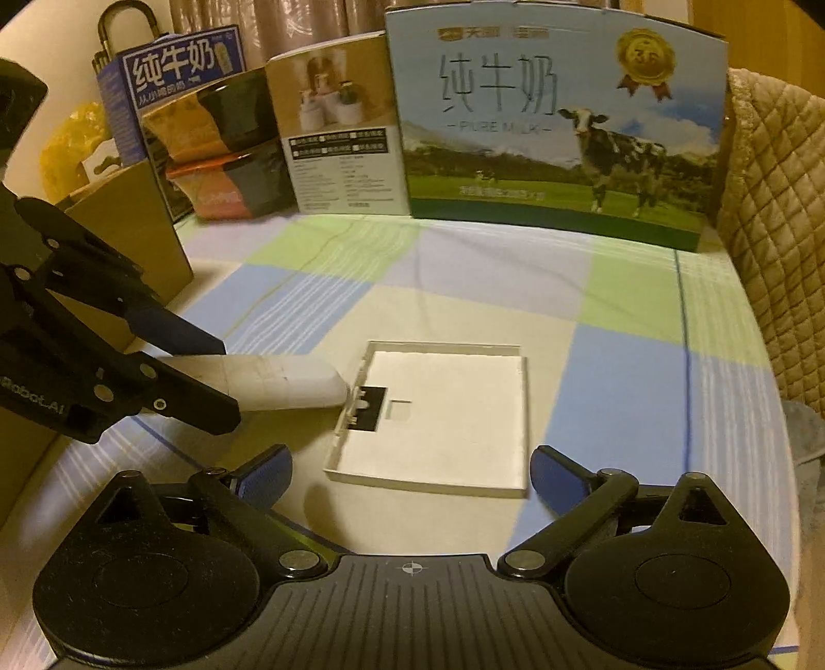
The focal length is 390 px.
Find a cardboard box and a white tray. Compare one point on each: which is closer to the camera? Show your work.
Cardboard box: pixel (127, 213), depth ≈ 23.8 cm
White tray: pixel (451, 431), depth ≈ 18.2 cm
Compare the depths: 18.2 < 23.8
Closer: white tray
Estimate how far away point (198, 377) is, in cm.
15.0
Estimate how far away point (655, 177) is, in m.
0.24
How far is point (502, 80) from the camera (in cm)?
23.2
